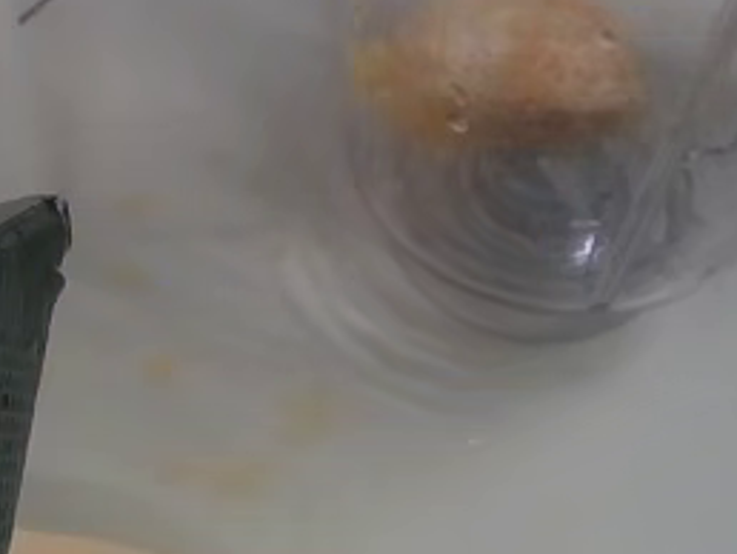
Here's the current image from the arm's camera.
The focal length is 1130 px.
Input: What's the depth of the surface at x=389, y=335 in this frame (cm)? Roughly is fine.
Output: 26 centimetres
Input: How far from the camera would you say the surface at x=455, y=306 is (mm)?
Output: 271 millimetres
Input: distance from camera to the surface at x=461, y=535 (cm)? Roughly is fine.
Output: 23 centimetres
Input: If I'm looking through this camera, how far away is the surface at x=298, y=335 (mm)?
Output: 262 millimetres
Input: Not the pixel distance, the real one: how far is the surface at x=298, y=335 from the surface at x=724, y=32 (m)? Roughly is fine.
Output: 0.12 metres
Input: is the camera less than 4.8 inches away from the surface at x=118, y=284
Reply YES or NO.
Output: NO
